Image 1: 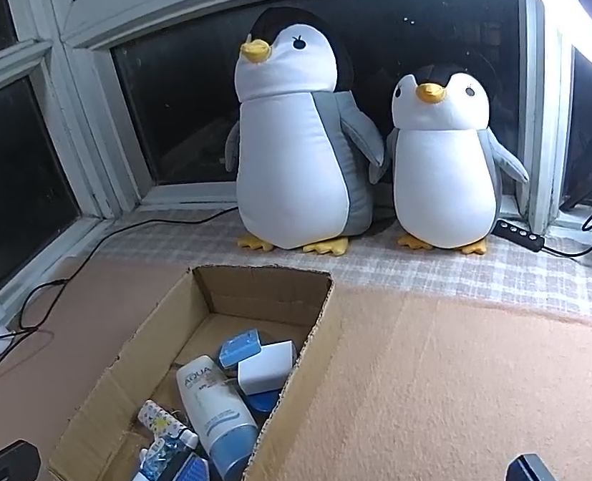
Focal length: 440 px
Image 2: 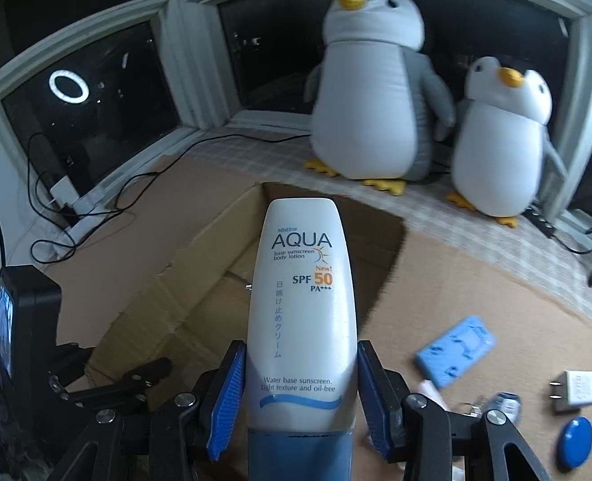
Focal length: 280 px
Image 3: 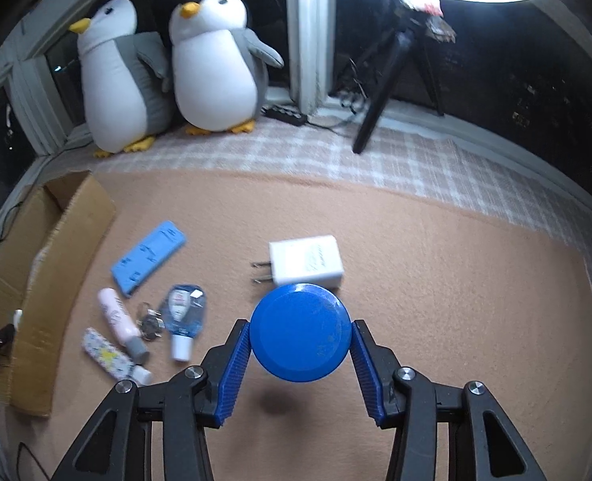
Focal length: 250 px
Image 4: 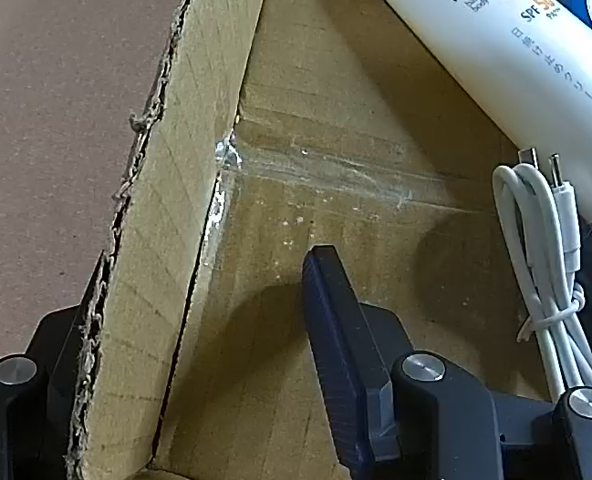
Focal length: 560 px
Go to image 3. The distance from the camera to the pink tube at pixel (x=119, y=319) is 5.8 inches.
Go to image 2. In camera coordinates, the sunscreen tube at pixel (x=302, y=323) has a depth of 4.1 inches.
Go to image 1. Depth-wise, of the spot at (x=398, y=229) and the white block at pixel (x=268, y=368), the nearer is the white block at pixel (x=268, y=368).
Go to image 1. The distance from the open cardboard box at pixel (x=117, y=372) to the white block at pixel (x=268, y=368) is 5.5 inches.
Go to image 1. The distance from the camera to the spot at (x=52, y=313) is 22.7 inches.
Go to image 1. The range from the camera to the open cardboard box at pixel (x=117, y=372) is 14.1 inches.
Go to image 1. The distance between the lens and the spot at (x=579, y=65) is 15.4 inches.
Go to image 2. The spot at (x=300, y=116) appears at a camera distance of 20.7 inches.
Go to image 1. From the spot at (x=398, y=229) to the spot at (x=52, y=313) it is 19.7 inches.
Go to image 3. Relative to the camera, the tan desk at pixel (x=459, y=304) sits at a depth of 6.4 inches.
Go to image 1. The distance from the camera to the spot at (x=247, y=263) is 22.1 inches.
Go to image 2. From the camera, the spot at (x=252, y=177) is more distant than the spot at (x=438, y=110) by 5.4 inches.
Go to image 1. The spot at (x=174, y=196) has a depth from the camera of 30.8 inches.
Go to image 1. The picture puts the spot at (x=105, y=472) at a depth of 12.7 inches.
